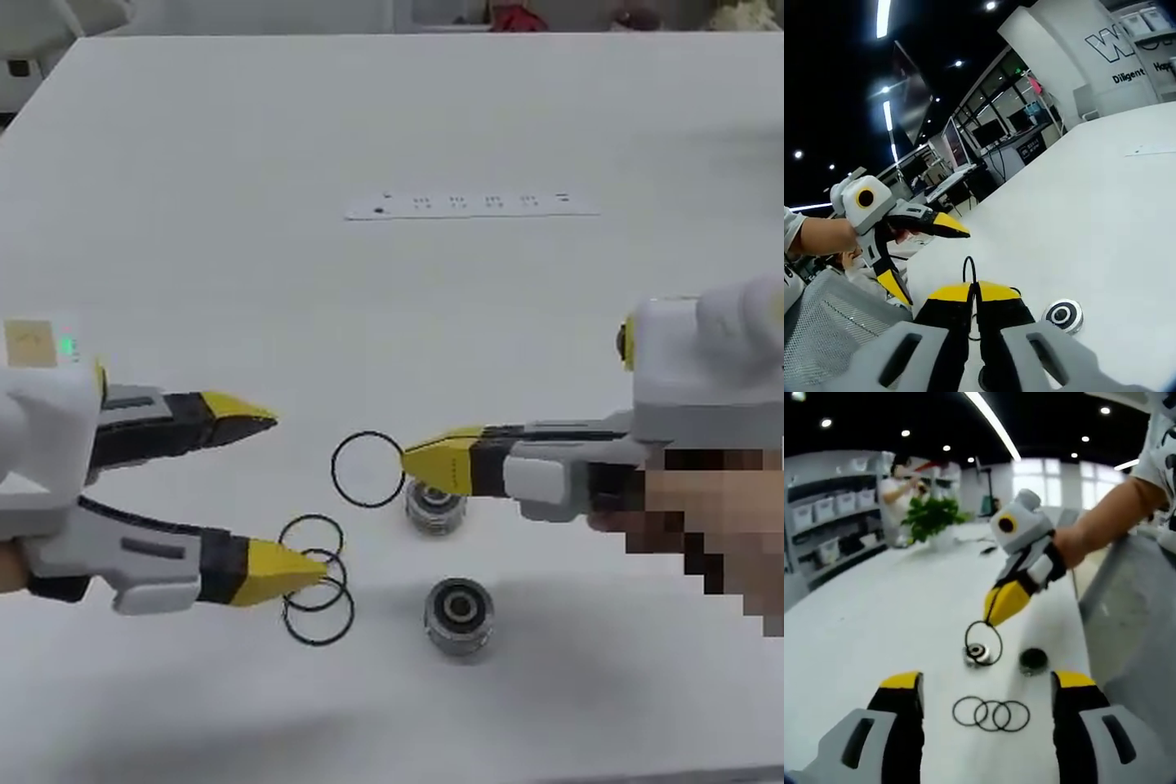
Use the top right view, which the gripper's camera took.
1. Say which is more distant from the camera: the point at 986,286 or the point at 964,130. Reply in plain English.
The point at 964,130 is deeper.
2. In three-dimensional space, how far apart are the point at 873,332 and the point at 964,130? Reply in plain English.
Around 5.142 m, point to point.
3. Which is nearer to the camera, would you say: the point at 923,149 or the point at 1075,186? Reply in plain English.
The point at 1075,186 is nearer.
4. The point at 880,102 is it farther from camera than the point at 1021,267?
Yes.
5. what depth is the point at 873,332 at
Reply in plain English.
That's 0.169 m.
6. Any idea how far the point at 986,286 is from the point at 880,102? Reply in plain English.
Estimated: 3.522 m.
